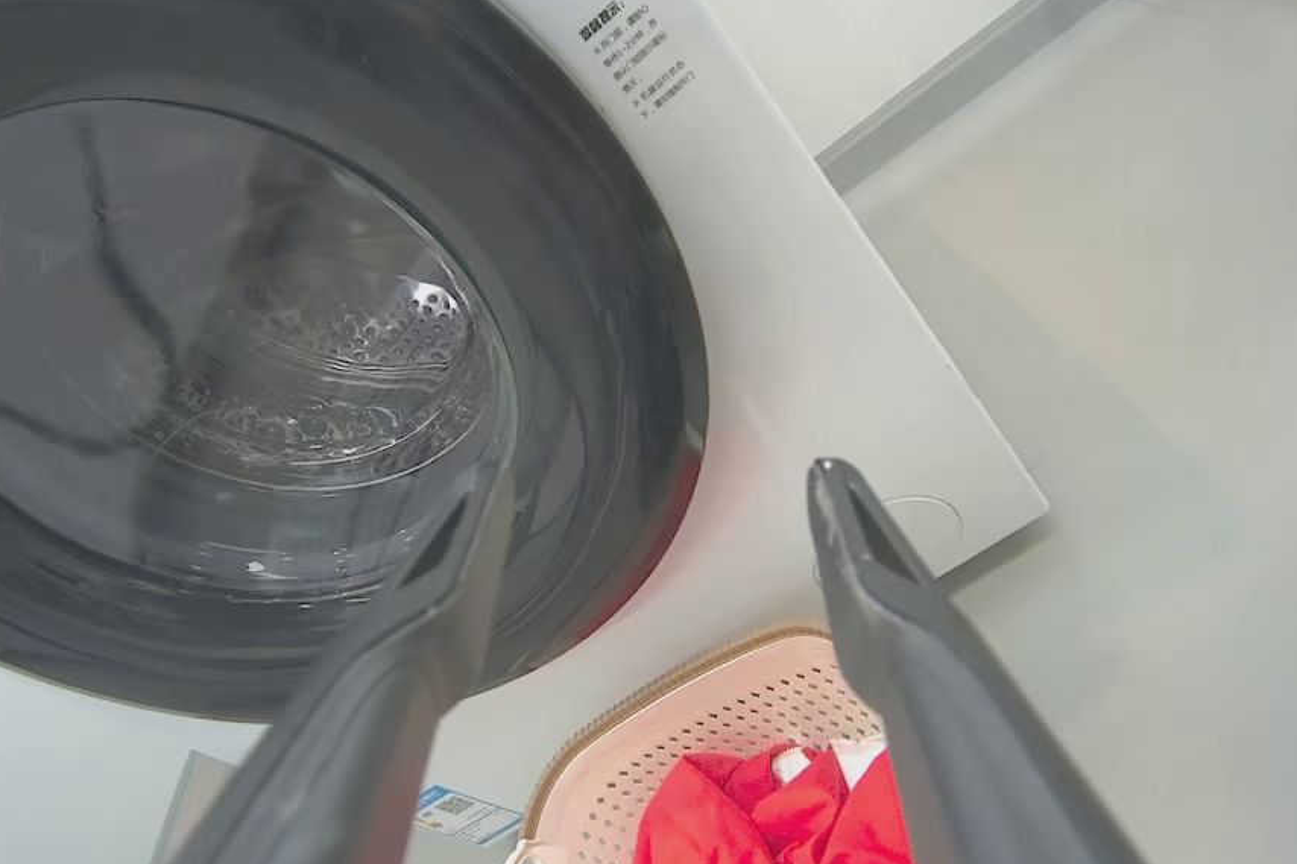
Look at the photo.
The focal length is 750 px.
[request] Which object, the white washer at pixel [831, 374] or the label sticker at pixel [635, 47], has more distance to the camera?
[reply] the white washer
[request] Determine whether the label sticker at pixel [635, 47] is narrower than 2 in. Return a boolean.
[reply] true
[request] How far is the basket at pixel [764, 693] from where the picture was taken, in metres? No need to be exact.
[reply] about 0.51 m
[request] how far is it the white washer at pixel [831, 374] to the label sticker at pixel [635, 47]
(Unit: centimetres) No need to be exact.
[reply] about 21 cm
